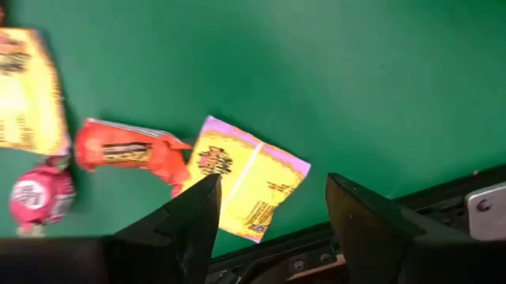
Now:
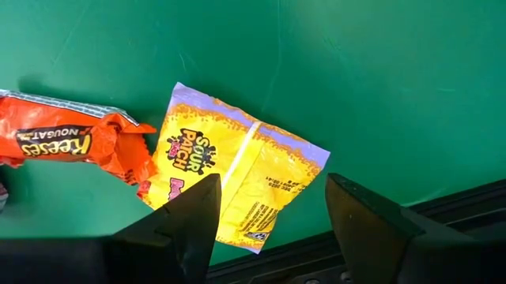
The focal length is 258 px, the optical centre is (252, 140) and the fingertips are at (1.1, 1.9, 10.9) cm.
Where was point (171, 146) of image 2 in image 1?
[201, 158]
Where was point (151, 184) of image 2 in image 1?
[183, 186]
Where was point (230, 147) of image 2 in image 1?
[242, 159]
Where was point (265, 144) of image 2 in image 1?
[266, 158]
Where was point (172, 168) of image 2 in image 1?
[200, 174]
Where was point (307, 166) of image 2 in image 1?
[295, 174]
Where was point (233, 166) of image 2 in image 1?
[244, 173]
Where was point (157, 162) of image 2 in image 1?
[190, 170]
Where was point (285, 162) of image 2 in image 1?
[279, 171]
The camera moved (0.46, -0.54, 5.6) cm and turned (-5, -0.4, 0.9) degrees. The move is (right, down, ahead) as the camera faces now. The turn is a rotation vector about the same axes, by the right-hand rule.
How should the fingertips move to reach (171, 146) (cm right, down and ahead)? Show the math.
Same point in image 1: (201, 158)
Lens distortion: small
Corrected for the turn = (201, 158) rotated by (5, 0.4, -0.9) degrees = (203, 136)
Parallax in x = 203 - 171 = 32 px
Pixels from centre = 203 - 252 = -49 px
Depth = (focal length * move right - pixels from centre * move ahead) / parallax = (258 * 0.46 - (-49) * 5.6) / 32 = (118.68 - (-274.4)) / 32 = 393.08 / 32 = 12.3 cm
Right of the camera = (x - centre x) * depth / focal length = (171 - 252) * 12.3 / 258 = -3.9 cm
Down from the camera = (y - centre y) * depth / focal length = (146 - 140) * 12.3 / 258 = 0.3 cm
From the fingertips = (right, down, depth) - fingertips = (-3.9, 0.3, 12.3) - (1.1, 1.9, 10.9) = (-5.0, -1.6, 1.4) cm
Between the fingers? no
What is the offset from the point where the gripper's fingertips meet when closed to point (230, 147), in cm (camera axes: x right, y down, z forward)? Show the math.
Same point in image 1: (242, 159)
Lens distortion: small
Corrected for the turn = (242, 159) rotated by (5, 0.4, -0.9) degrees = (244, 137)
Parallax in x = 244 - 230 = 14 px
Pixels from centre = 244 - 252 = -8 px
Depth = (focal length * move right - pixels from centre * move ahead) / parallax = (258 * 0.46 - (-8) * 5.6) / 14 = (118.68 - (-44.8)) / 14 = 163.48 / 14 = 11.7 cm
Right of the camera = (x - centre x) * depth / focal length = (230 - 252) * 11.7 / 258 = -1.0 cm
Down from the camera = (y - centre y) * depth / focal length = (147 - 140) * 11.7 / 258 = 0.3 cm
From the fingertips = (right, down, depth) - fingertips = (-1.0, 0.3, 11.7) - (1.1, 1.9, 10.9) = (-2.1, -1.6, 0.8) cm
Between the fingers? maybe
